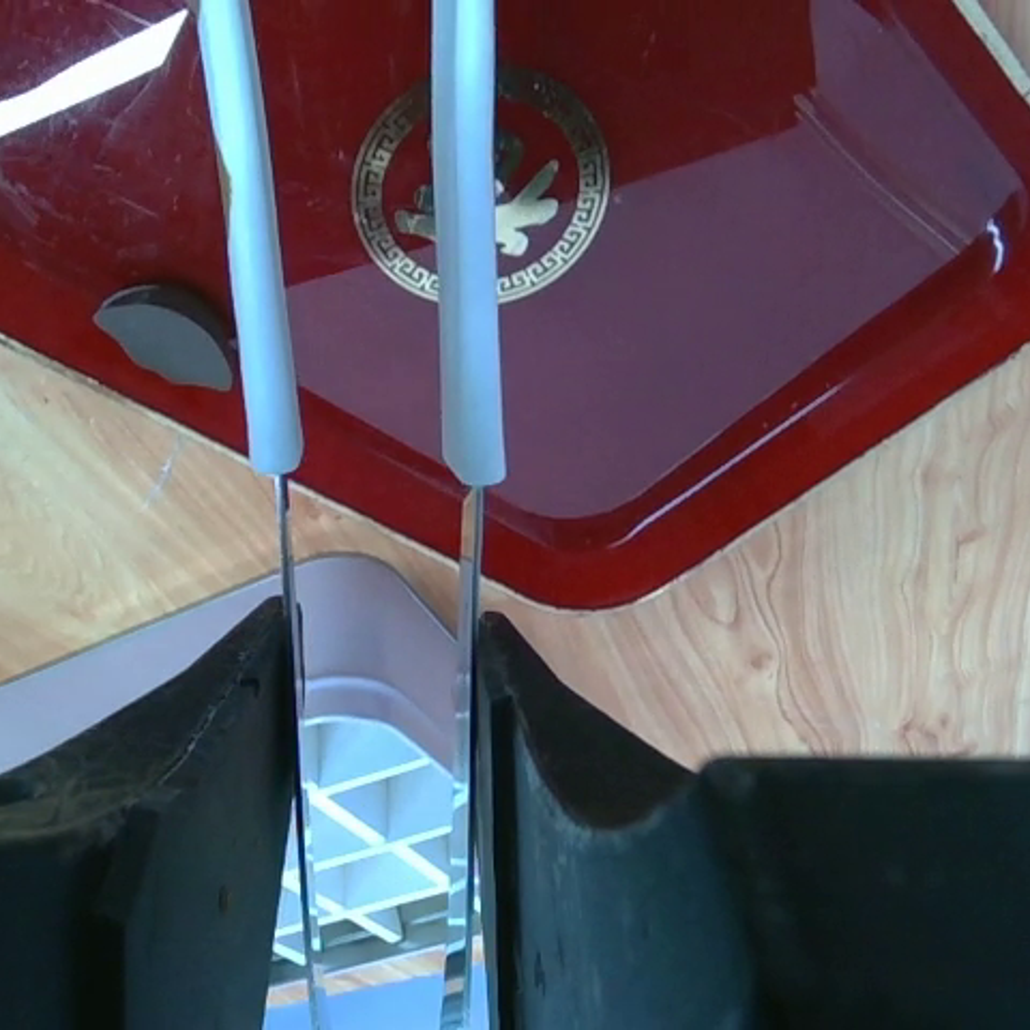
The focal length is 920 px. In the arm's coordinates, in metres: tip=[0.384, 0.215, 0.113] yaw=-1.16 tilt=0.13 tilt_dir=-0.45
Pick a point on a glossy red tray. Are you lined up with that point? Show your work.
Glossy red tray: pixel (805, 213)
Where the gripper would land: (357, 302)
Error right in the image: about 0.101 m
Error up in the image: about 0.017 m
Image right, in the arm's axes = (cos(yaw), sin(yaw)) = (cos(-1.16), sin(-1.16)) = (0.399, -0.917)
Image up, in the arm's axes = (-sin(yaw), cos(yaw)) = (0.917, 0.399)
Move = error right * image right + error up * image up = 0.101 * (0.399, -0.917) + 0.017 * (0.917, 0.399) = (0.056, -0.086) m
Goal = tip + move = (0.384, 0.215) + (0.056, -0.086) = (0.440, 0.129) m
Length of the move = sqrt(0.056^2 + (-0.086)^2) = 0.103 m
Lined up (within 0.02 m)? 0.103 >= 0.02, so no
